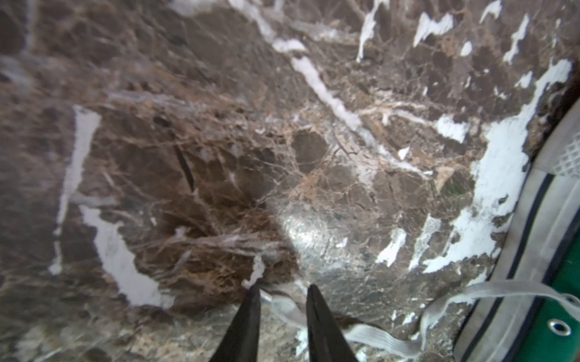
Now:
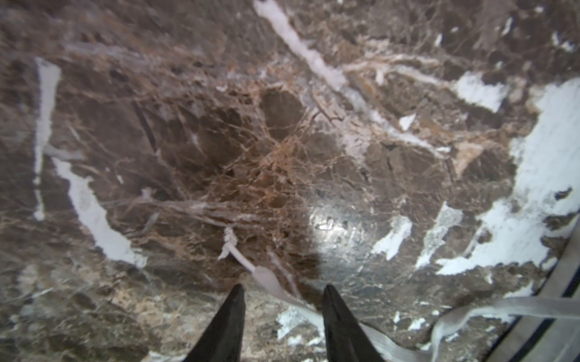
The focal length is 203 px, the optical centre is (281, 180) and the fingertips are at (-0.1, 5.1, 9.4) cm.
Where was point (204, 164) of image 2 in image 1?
[239, 199]
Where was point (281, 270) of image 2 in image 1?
[302, 290]
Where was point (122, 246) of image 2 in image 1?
[149, 289]
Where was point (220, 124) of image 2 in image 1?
[256, 162]
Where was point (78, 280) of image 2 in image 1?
[93, 334]
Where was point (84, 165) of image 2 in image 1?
[115, 210]
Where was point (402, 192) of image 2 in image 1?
[399, 209]
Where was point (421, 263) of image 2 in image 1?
[412, 266]
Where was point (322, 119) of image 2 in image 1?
[342, 153]
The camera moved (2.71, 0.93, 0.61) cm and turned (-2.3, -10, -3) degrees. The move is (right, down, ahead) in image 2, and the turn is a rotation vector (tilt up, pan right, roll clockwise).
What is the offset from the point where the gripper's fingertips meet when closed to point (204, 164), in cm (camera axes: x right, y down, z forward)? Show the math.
In image 1: (239, 199)
Lens distortion: small
Corrected for the turn = (239, 199) rotated by (2.3, 10, 3) degrees = (274, 189)
Parallax in x = 274 - 204 = 70 px
Pixels from centre = 274 - 281 = -7 px
Depth = (focal length · move right - pixels from centre · move ahead) / parallax = (203 · 2.71 - (-7) · 0.61) / 70 = (550.13 - (-4.27)) / 70 = 554.4 / 70 = 7.9 cm
Right of the camera = (x - centre x) · depth / focal length = (204 - 281) · 7.9 / 203 = -3.0 cm
Down from the camera = (y - centre y) · depth / focal length = (164 - 180) · 7.9 / 203 = -0.6 cm
From the fingertips = (right, down, depth) - fingertips = (-3.0, -0.6, 7.9) - (-0.1, 5.1, 9.4) = (-2.9, -5.7, -1.5) cm
Between the fingers? no
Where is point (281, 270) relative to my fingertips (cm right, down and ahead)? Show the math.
In image 1: (302, 290)
Lens distortion: small
Corrected for the turn = (302, 290) rotated by (2.3, 10, 3) degrees = (332, 285)
Parallax in x = 332 - 281 = 51 px
Pixels from centre = 332 - 281 = 51 px
Depth = (focal length · move right - pixels from centre · move ahead) / parallax = (203 · 2.71 - 51 · 0.61) / 51 = (550.13 - 31.11) / 51 = 519.02 / 51 = 10.2 cm
Right of the camera ≈ 0.0 cm
Down from the camera ≈ 4.2 cm
From the fingertips = (right, down, depth) - fingertips = (0.0, 4.2, 10.2) - (-0.1, 5.1, 9.4) = (0.1, -0.9, 0.8) cm
Between the fingers? maybe
